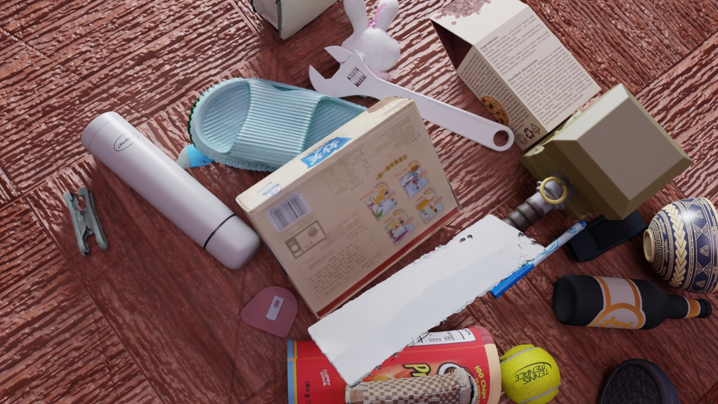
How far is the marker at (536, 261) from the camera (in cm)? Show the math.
Edge pixels: (492, 294), (584, 221)
Physical size across the line of sight ≈ 14.1 cm
Size in the image = √((584 - 492)² + (294 - 221)²) = 117 px
Focal length ≈ 510 px
Distance = focal length · physical size / size in the image = 510 · 14.1 / 117 = 61.5 cm
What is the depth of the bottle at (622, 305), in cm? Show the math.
Edge pixels: (552, 299), (711, 310)
Physical size across the line of sight ≈ 18.9 cm
Size in the image = √((711 - 552)² + (310 - 299)²) = 159 px
Distance = focal length · physical size / size in the image = 510 · 18.9 / 159 = 60.6 cm
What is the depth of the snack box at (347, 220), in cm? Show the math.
Edge pixels: (272, 254), (433, 146)
Physical size across the line of sight ≈ 21.1 cm
Size in the image = √((433 - 272)² + (254 - 146)²) = 194 px
Distance = focal length · physical size / size in the image = 510 · 21.1 / 194 = 55.5 cm
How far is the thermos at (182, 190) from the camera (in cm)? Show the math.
Edge pixels: (90, 121), (250, 258)
Physical size across the line of sight ≈ 23.4 cm
Size in the image = √((250 - 90)² + (258 - 121)²) = 211 px
Distance = focal length · physical size / size in the image = 510 · 23.4 / 211 = 56.6 cm
